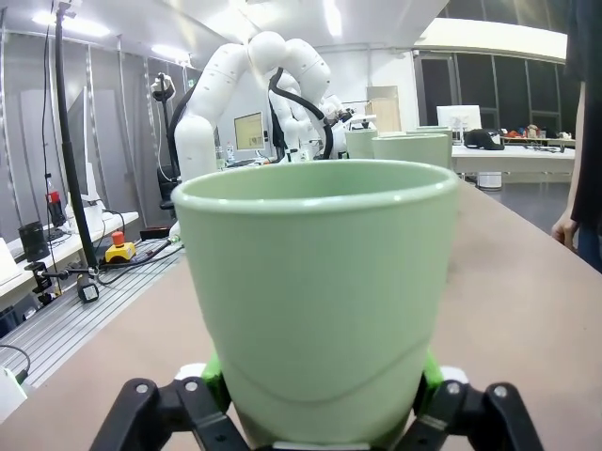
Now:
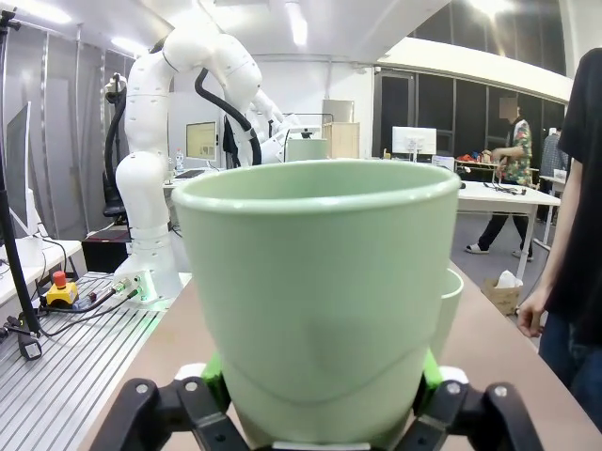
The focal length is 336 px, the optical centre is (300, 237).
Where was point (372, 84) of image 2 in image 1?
[413, 67]
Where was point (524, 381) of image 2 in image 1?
[542, 258]
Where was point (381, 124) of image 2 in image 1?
[426, 106]
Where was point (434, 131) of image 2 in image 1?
[477, 108]
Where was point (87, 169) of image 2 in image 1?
[142, 171]
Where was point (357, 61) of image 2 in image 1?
[395, 46]
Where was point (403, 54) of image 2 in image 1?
[437, 35]
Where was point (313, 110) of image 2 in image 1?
[358, 98]
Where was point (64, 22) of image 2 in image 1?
[103, 34]
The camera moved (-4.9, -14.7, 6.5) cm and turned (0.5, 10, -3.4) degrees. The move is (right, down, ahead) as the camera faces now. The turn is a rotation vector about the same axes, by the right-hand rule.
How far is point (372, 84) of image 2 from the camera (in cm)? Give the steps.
In image 1: (413, 67)
Lens distortion: too large to triangulate
Estimated depth ≈ 517.9 cm
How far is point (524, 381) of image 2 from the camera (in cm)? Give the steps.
In image 1: (542, 258)
Lens distortion: too large to triangulate
Estimated depth ≈ 35.2 cm
